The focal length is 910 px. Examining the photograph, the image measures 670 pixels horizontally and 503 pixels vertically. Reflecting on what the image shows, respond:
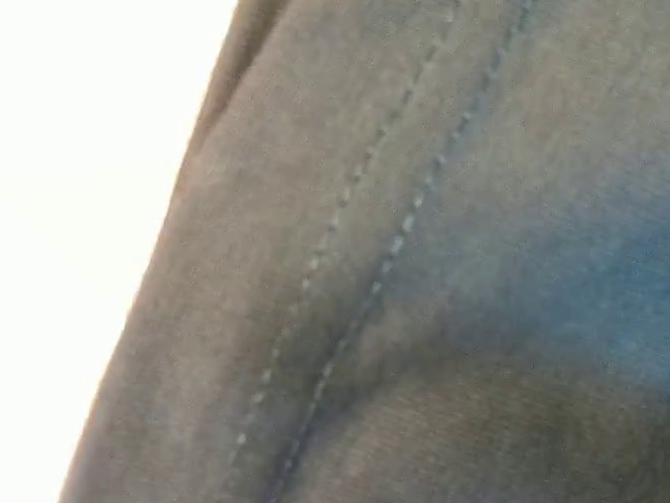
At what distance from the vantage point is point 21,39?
4.48 inches

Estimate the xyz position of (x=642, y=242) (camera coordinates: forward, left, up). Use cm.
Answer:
(10.4, -3.6, 0.1)

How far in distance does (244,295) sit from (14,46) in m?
0.04

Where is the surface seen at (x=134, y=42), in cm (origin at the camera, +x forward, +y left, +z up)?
(11.3, 2.3, 2.5)

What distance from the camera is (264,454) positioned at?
0.11 m

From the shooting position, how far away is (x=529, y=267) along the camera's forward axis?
0.345ft

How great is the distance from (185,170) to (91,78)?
0.01 m

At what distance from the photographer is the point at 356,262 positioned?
0.11m

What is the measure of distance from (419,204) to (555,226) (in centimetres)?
1.6

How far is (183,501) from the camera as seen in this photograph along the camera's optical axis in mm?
114

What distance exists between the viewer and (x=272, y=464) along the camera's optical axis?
0.11 m

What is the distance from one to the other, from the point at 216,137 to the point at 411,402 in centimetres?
4.0

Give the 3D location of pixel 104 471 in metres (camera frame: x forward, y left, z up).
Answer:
(0.116, 0.028, -0.027)

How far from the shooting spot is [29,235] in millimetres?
121

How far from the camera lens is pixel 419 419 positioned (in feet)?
0.36

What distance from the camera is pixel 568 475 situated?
0.362 feet

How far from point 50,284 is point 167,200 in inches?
0.76

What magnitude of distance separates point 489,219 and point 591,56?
2.2cm
